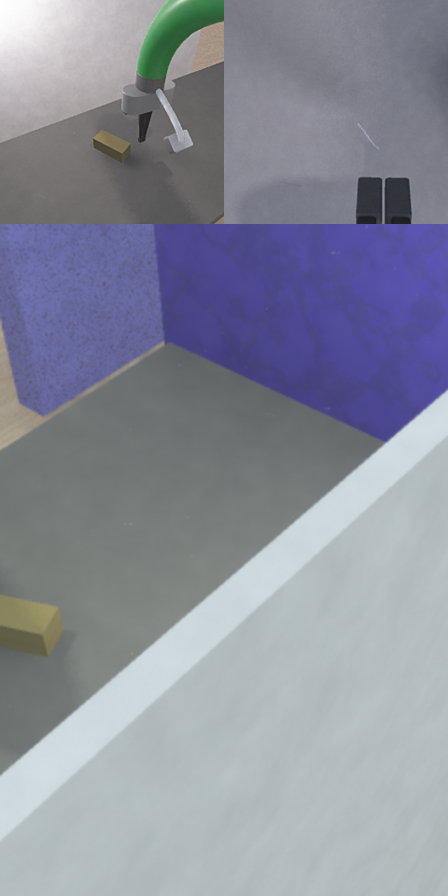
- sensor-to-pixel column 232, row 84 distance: 154 millimetres
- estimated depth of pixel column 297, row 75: 150 millimetres
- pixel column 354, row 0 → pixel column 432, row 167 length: 91 millimetres
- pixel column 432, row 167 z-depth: 179 millimetres
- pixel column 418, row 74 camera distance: 147 millimetres
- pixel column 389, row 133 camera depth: 167 millimetres
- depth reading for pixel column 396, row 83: 150 millimetres
